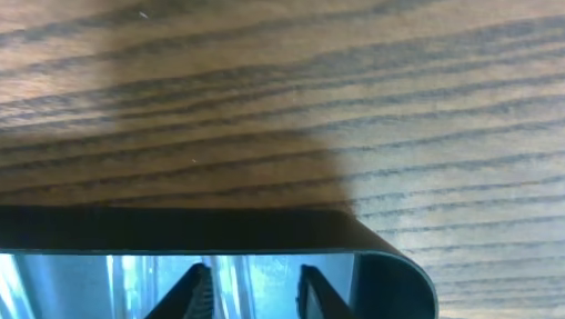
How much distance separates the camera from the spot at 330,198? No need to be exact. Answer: 0.14 m.
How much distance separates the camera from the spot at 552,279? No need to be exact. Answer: 0.16 m.
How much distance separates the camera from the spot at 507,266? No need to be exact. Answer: 0.16 m.
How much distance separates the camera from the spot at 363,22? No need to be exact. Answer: 0.12 m.
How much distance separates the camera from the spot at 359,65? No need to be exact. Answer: 0.13 m.
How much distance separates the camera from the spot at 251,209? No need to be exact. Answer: 0.13 m.
